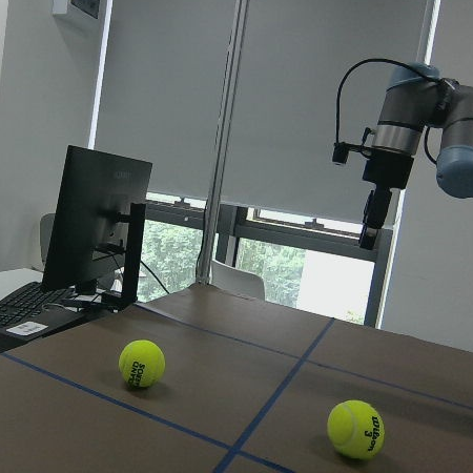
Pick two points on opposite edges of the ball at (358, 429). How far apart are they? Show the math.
Physical size ~ 6.7 cm
Endpoints: (327, 429), (384, 429)
Size in pixels = 384 - 327 = 57 px
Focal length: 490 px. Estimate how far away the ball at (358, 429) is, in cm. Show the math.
Depth = focal length * physical size / size in pixels = 490 * 6.7 / 57 = 57.6 cm
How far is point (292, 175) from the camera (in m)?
2.57
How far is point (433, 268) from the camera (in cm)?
224.9
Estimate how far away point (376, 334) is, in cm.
118.3
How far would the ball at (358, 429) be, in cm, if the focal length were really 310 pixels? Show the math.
Depth = focal length * physical size / size in pixels = 310 * 6.7 / 57 = 36.4 cm
